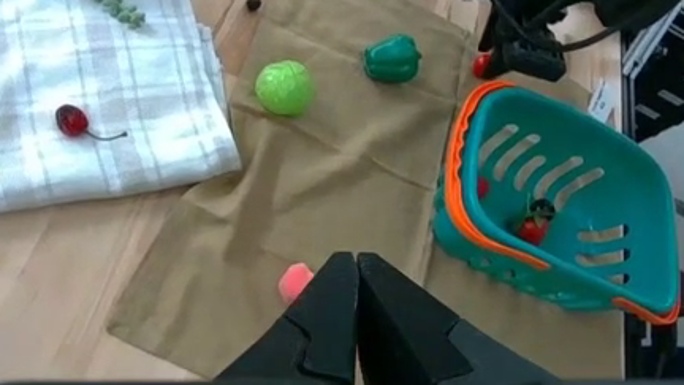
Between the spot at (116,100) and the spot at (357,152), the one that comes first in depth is the spot at (116,100).
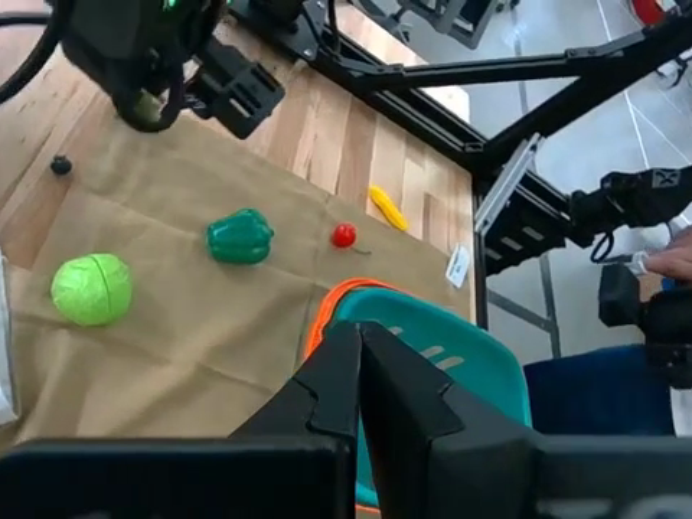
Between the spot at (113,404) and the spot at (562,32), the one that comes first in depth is the spot at (113,404).
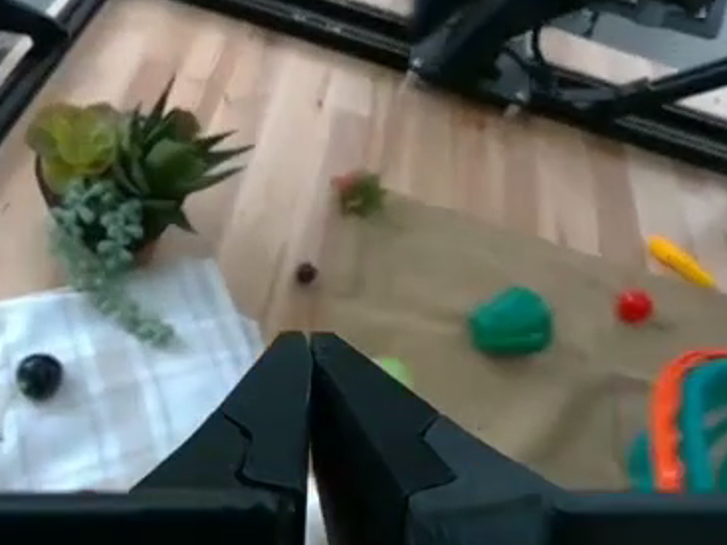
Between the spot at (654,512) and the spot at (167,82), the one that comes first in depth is the spot at (654,512).
